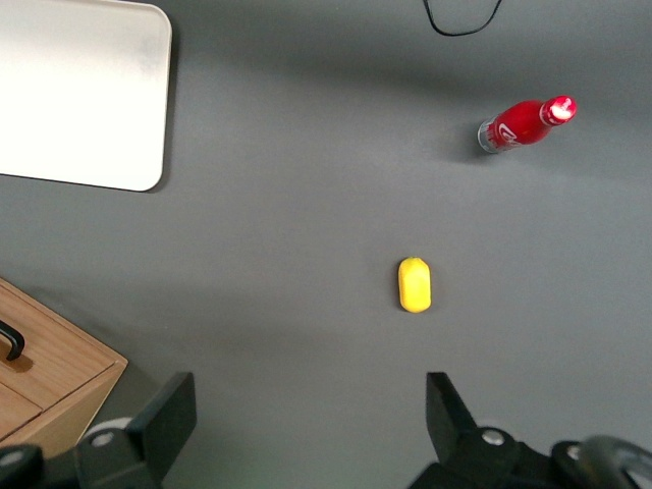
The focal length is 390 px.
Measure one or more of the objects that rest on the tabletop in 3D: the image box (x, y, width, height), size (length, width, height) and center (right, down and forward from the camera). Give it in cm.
1. red bottle: [478, 96, 99, 57], [4.6, 4.4, 18.5], [23.2, -14.3, 48.1] cm
2. yellow block: [398, 257, 33, 56], [7.9, 4.3, 4.4], [12.8, 5.9, 58.1] cm

